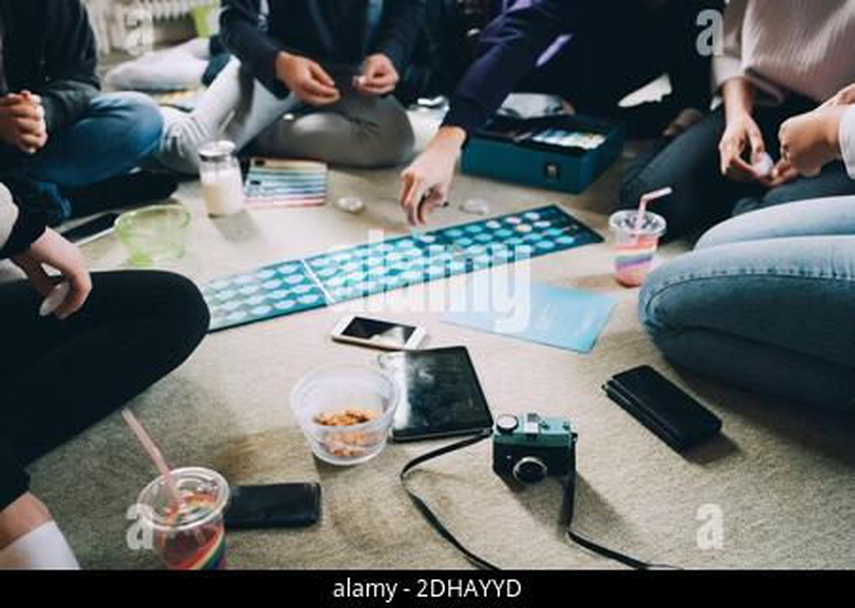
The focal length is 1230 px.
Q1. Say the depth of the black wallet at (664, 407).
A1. about 67.8 in

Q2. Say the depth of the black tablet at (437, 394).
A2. about 68.7 in

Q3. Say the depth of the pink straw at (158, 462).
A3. about 57.5 in

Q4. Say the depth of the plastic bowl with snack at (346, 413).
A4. about 65.2 in

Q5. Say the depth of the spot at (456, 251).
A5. about 84.1 in

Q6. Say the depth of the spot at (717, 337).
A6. about 68.2 in

